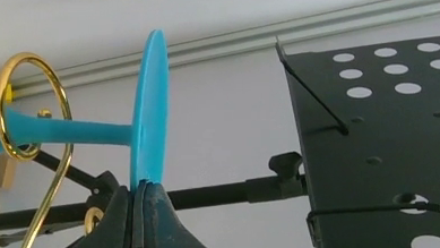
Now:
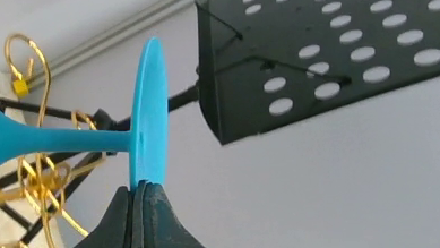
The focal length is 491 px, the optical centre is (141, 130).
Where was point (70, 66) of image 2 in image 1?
[76, 83]
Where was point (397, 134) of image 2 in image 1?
out of view
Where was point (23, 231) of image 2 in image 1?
out of view
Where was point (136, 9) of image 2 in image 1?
[178, 38]
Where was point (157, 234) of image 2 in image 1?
on the gripper
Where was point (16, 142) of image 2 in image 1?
moved
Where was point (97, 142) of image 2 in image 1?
moved
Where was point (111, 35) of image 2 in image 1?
[137, 61]
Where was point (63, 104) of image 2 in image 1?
hidden
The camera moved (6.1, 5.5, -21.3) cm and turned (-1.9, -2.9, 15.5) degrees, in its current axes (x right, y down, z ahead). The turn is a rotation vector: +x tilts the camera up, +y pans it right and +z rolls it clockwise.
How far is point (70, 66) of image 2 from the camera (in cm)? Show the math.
Same point in image 1: (76, 83)
Lens distortion: small
With the camera's turn undone = (76, 83) rotated by (1.9, 2.9, -15.5) degrees = (88, 83)
Parallax in x = 88 - 70 = 18 px
Pixels from centre = 88 - 141 = -53 px
Depth = (focal length * move right - pixels from centre * move ahead) / parallax = (491 * 6.1 - (-53) * (-21.3)) / 18 = (2995.1 - 1128.9) / 18 = 1866.2 / 18 = 103.7 cm
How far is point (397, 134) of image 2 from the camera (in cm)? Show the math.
Same point in image 1: out of view, so can't triangulate
Estimated depth ≈ 78.3 cm
